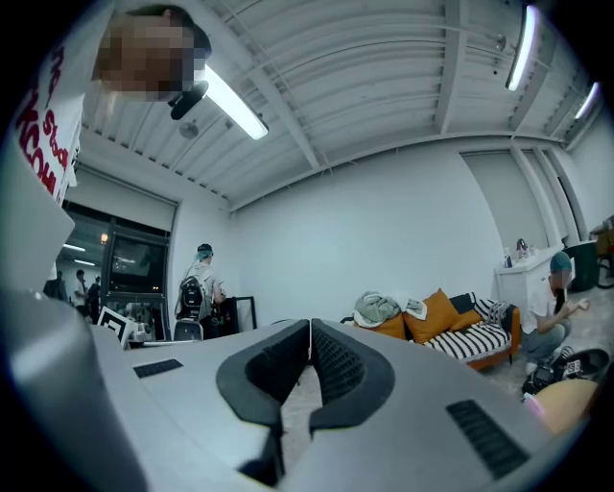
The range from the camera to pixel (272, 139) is 1.63 m.
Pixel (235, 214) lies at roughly 2.82 m from the camera.
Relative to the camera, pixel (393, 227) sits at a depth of 1.62 m.
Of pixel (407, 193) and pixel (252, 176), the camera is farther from pixel (252, 176).
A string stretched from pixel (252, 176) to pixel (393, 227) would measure 2.27 m.
